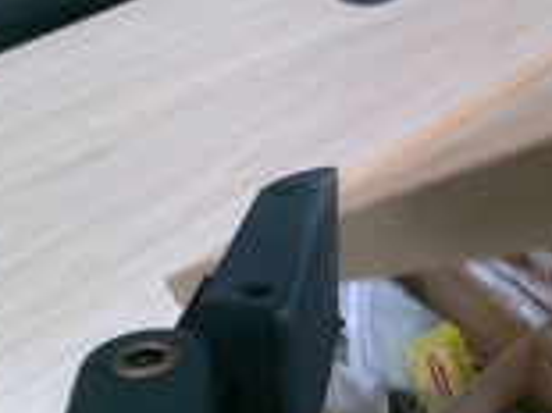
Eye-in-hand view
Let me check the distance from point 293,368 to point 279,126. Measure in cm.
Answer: 35.2 cm
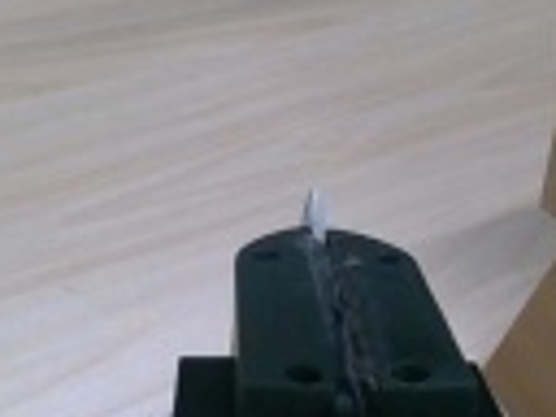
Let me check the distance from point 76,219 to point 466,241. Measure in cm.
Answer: 13.4 cm
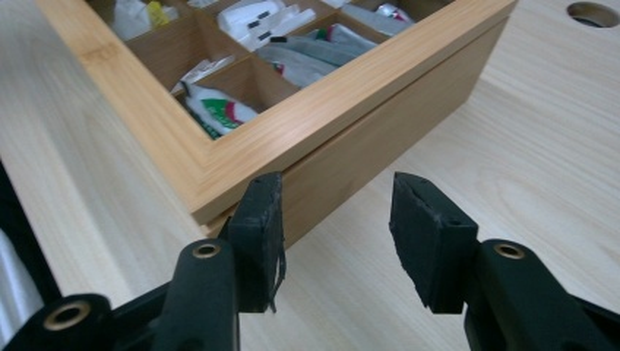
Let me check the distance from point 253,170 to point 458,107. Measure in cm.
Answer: 20.7 cm
